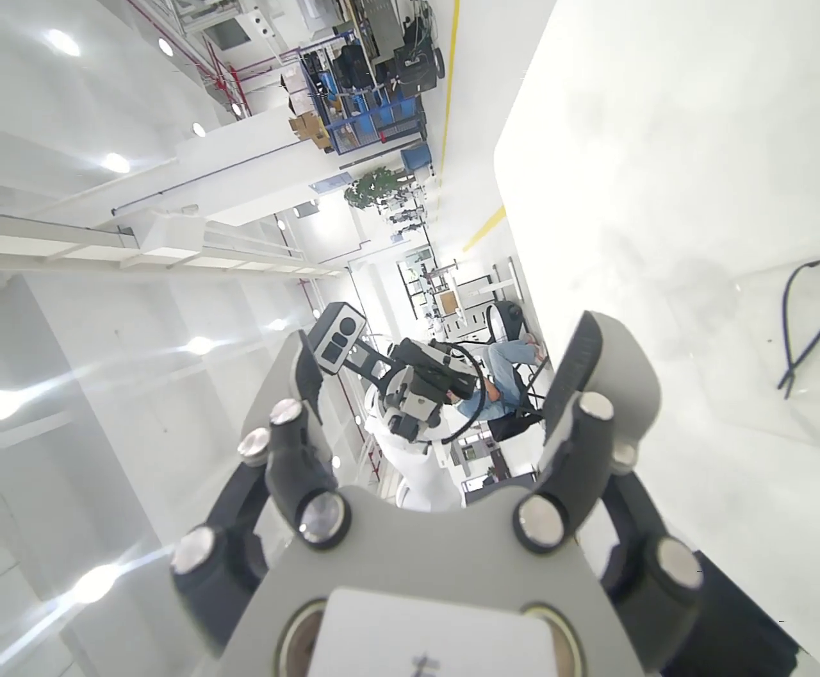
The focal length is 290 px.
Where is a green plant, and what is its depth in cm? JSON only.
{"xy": [380, 184], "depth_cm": 525.8}
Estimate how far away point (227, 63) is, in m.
5.26
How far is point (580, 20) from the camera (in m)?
0.25
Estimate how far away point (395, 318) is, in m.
7.00
